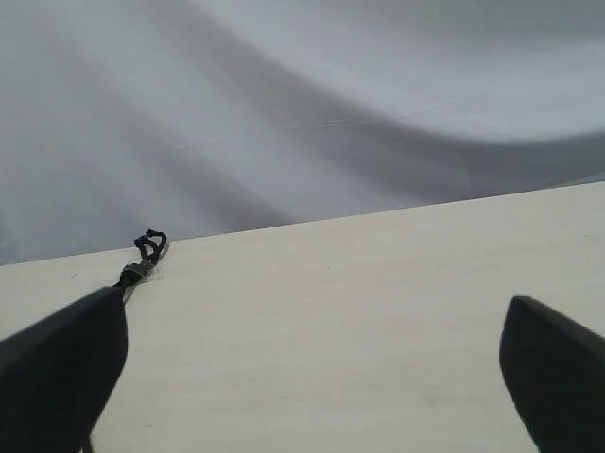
What depth does the camera see point (240, 268) at in inches? Answer in a sentence.
Point (240, 268) appears at a camera distance of 24.0 inches.
What depth does the camera see point (36, 40) at in inches? Answer in a sentence.
Point (36, 40) appears at a camera distance of 30.5 inches.
What depth does the camera see point (571, 51) at in inches? Answer in a sentence.
Point (571, 51) appears at a camera distance of 26.1 inches.
What depth does the camera see point (179, 271) at in inches? Answer in a sentence.
Point (179, 271) appears at a camera distance of 25.1 inches.
What depth does the camera see point (436, 427) at in inches? Answer in a sentence.
Point (436, 427) appears at a camera distance of 13.2 inches.
What depth does the camera see point (548, 411) at in inches? Answer in a sentence.
Point (548, 411) appears at a camera distance of 3.9 inches.
Distance of point (179, 271) relative to point (548, 411) in inches? Answer in a sentence.
The direct distance between point (548, 411) and point (179, 271) works out to 22.9 inches.
At what distance from the camera does point (414, 252) appear in inches? Answer in a sentence.
In camera coordinates, point (414, 252) has a depth of 22.0 inches.
